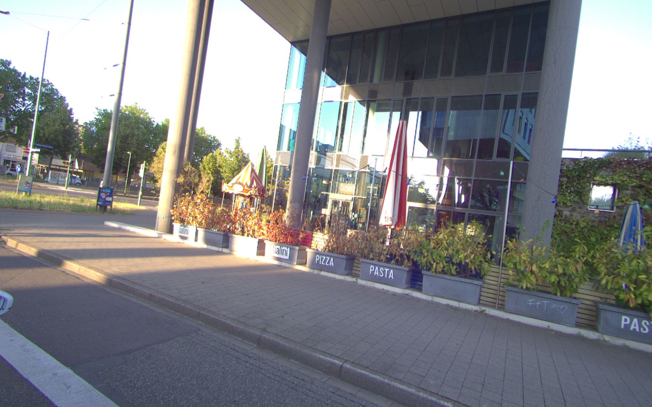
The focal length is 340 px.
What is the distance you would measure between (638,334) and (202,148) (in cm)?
7816

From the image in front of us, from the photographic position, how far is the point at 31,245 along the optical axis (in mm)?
6948

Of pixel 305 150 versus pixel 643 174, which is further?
pixel 643 174

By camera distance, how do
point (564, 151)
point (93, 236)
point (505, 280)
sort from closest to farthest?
point (505, 280) → point (564, 151) → point (93, 236)

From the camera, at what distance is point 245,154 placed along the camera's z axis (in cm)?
3160

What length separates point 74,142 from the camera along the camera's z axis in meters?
50.5

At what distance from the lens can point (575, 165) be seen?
1652 centimetres

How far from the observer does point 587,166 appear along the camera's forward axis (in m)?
16.2

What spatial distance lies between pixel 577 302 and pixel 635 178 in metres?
14.8

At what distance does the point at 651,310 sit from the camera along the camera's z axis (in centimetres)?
499

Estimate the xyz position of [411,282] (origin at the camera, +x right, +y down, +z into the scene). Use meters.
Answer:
(1.69, 1.35, 6.75)

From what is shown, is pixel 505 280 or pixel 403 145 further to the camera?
pixel 403 145

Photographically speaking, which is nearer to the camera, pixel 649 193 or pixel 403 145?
pixel 403 145

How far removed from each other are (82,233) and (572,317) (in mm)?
11405

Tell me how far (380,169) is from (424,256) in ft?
34.1

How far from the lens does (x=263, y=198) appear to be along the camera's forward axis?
11.8m

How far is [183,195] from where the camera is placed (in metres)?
11.8

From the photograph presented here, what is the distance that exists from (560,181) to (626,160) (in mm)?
12114

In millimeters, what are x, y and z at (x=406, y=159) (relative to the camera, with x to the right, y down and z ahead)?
(2505, -1622, 10669)

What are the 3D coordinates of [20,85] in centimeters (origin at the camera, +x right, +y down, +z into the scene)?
(-4605, -1840, 5032)

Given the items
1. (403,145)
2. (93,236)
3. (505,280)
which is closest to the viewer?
(505,280)

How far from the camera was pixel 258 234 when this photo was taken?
8.21 metres

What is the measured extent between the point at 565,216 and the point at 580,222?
65 cm
